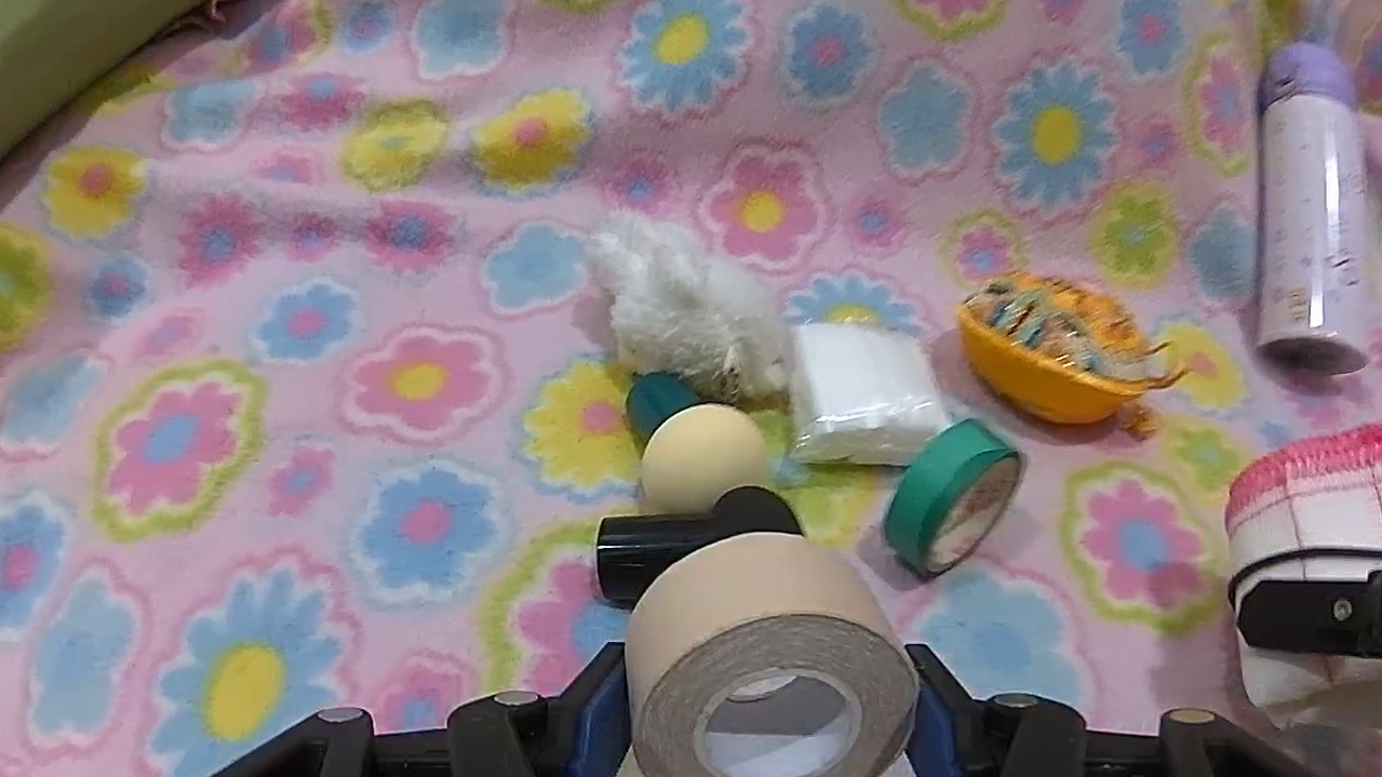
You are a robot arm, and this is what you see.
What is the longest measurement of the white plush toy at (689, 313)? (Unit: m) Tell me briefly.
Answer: I'd say 0.072 meters.
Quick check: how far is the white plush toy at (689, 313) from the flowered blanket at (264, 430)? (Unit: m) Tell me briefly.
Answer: I'd say 0.154 meters.
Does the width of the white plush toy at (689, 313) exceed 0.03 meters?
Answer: Yes.
